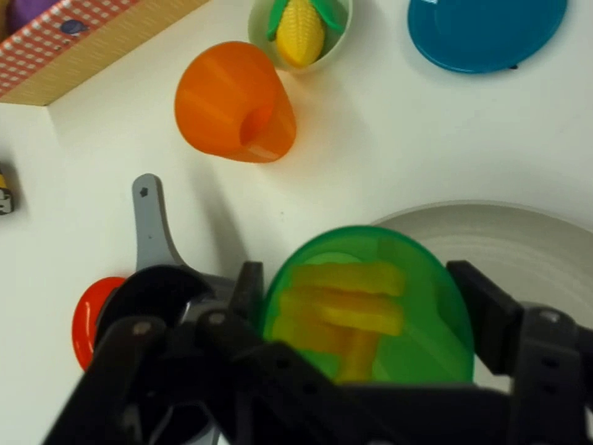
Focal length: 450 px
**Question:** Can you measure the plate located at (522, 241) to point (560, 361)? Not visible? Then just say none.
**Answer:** 0.205 m

